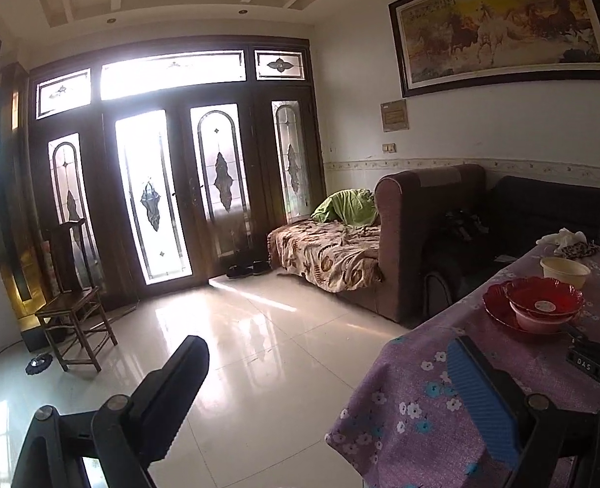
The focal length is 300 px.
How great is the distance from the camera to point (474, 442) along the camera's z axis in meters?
0.261

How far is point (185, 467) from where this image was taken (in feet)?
3.049

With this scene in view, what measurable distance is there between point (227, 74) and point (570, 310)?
11.397ft

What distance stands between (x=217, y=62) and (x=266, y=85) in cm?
63.5

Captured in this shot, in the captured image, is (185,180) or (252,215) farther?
(252,215)

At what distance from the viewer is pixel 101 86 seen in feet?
7.515

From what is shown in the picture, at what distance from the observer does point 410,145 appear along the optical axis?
2563mm

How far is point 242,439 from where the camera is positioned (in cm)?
110.5

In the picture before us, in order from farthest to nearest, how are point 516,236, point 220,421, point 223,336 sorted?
point 223,336 → point 516,236 → point 220,421

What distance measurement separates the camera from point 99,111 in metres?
2.284

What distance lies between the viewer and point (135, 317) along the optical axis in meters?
2.423

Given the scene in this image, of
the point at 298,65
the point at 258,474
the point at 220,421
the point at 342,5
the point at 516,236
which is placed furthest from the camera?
the point at 298,65

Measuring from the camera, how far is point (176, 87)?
2.607 m

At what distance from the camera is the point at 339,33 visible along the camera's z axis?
284.4 cm

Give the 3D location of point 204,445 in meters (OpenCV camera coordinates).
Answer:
(-0.441, 0.873, 1.063)

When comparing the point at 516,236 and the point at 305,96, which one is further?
the point at 305,96

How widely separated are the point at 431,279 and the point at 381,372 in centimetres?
140.7

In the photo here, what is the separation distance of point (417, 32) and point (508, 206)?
172.5cm

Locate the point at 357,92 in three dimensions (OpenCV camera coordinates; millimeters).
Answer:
(585, -1633, 2914)

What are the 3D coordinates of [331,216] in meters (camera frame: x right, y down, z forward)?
(0.315, -0.275, 3.027)

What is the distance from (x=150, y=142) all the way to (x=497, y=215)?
3052 millimetres

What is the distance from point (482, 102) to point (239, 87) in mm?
2433
